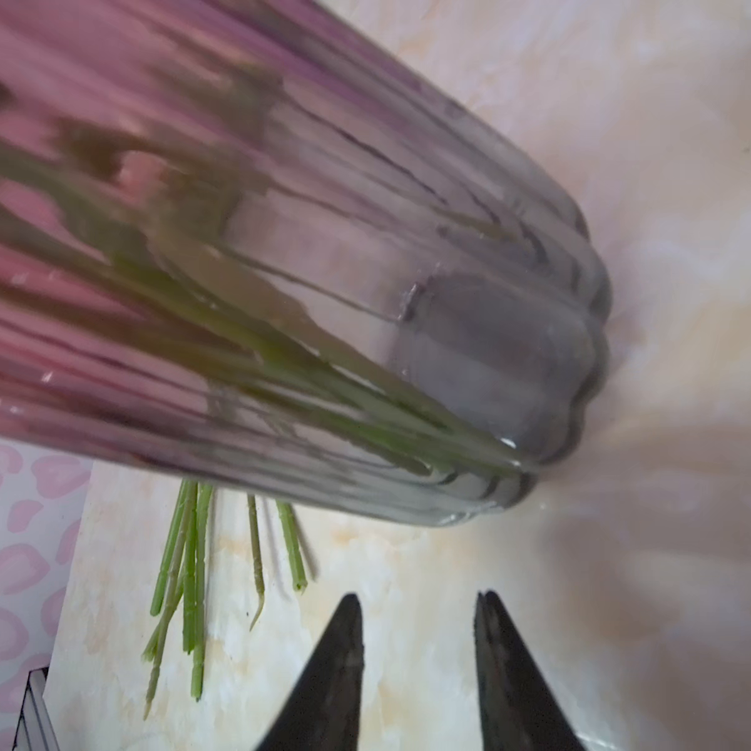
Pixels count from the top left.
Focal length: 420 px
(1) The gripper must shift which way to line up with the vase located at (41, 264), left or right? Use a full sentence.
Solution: To bring the tool in line with the vase located at (41, 264), nudge it left.
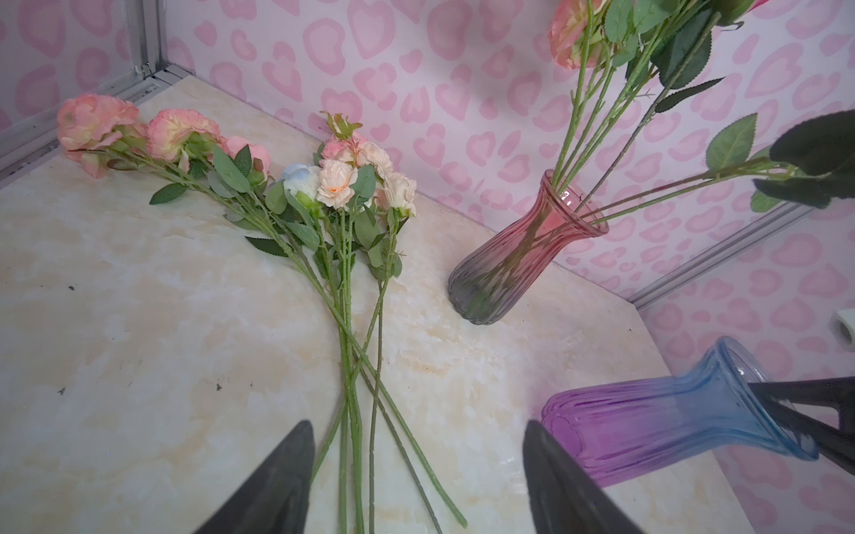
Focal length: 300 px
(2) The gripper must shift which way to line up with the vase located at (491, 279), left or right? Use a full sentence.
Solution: To bring the tool in line with the vase located at (491, 279), nudge it right.
